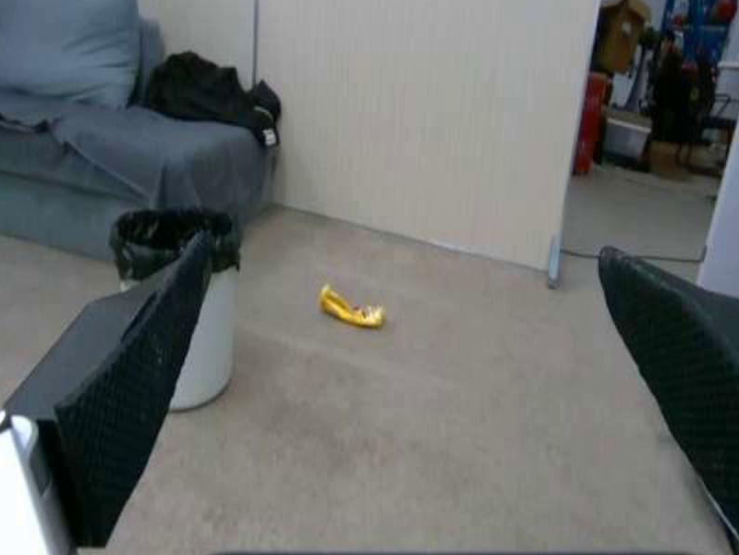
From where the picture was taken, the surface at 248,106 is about 1.84 m away.
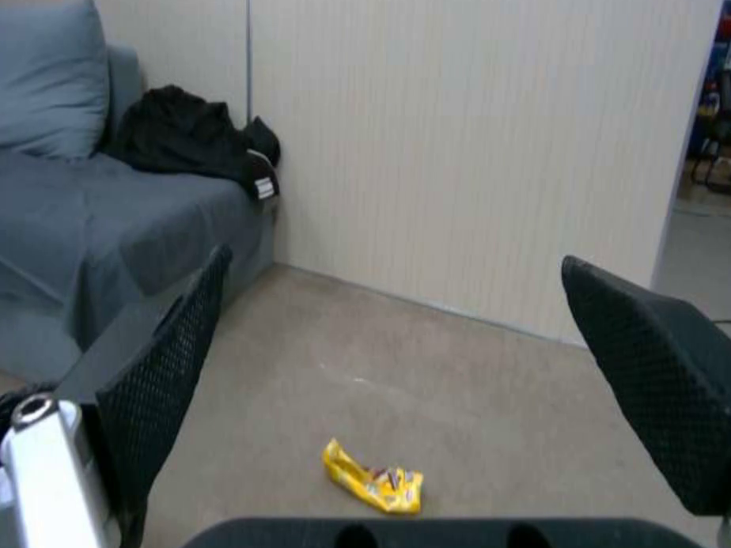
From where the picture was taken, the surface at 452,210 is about 1.23 m away.
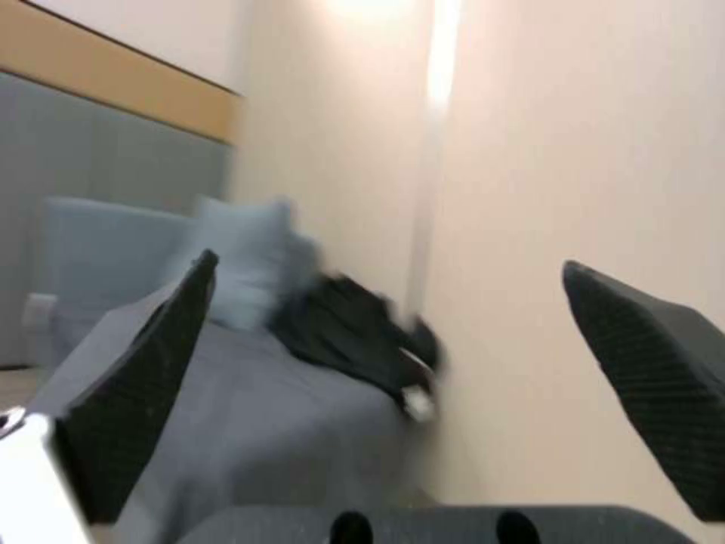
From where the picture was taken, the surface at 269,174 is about 1.77 m away.
